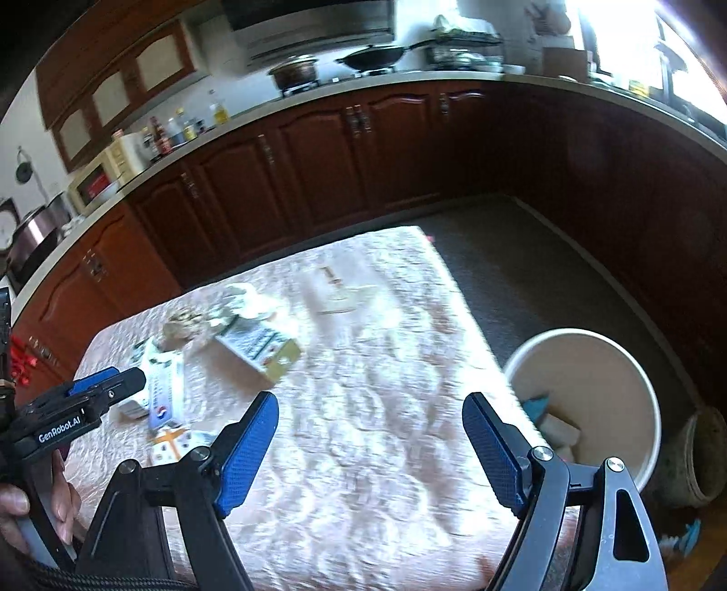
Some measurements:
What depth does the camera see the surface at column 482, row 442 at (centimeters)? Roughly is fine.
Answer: 9 cm from the camera.
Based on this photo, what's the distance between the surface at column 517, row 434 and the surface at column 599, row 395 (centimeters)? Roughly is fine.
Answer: It's about 44 cm.
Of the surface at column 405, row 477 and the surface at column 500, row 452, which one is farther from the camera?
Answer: It's the surface at column 405, row 477.
